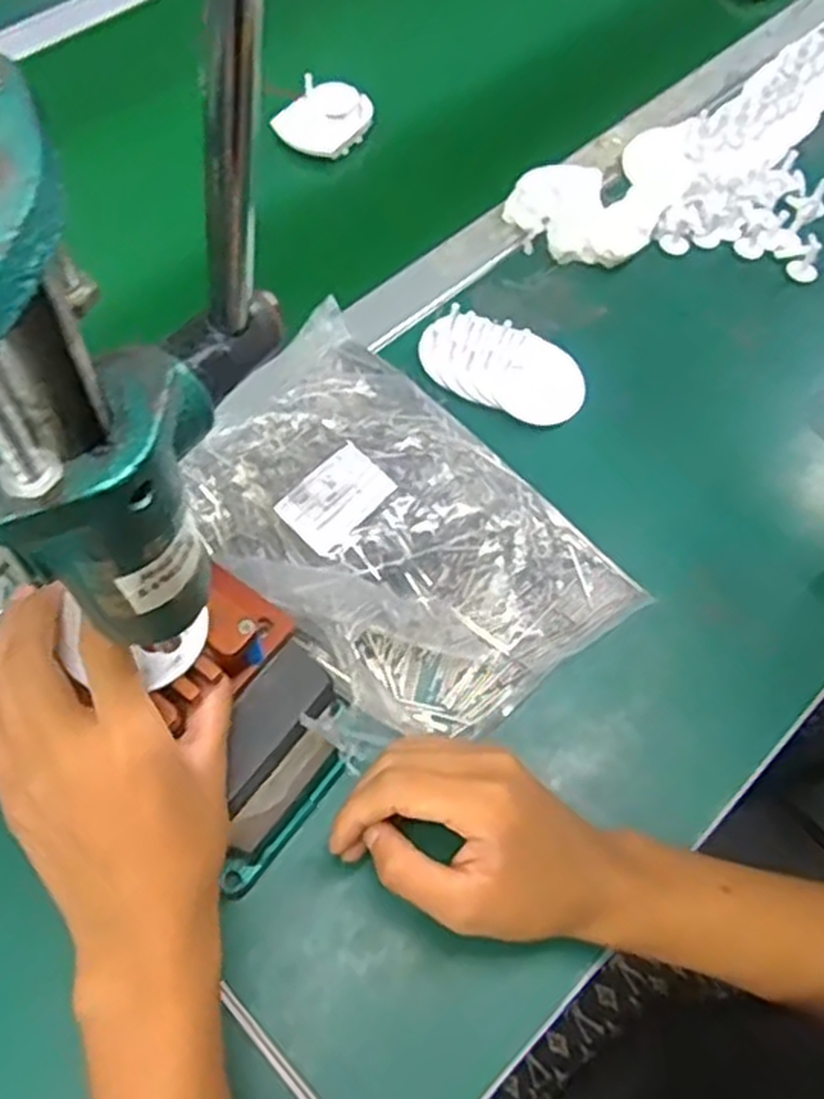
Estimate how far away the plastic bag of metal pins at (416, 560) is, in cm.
51.1
